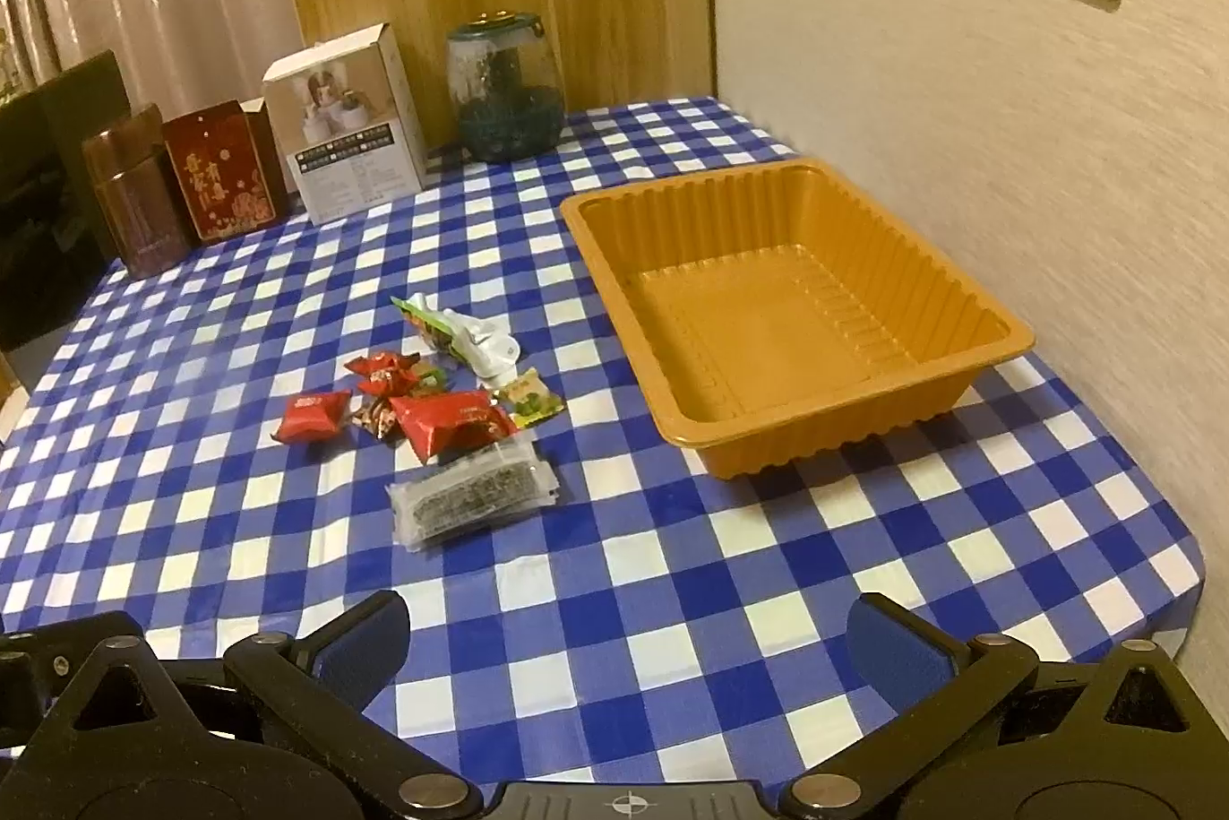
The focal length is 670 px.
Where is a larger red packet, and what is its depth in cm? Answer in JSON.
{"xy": [451, 424], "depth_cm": 35.9}
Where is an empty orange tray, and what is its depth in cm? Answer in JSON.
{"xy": [796, 319], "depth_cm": 44.2}
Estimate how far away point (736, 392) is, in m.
0.394
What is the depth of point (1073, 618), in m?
0.259
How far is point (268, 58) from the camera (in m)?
1.241
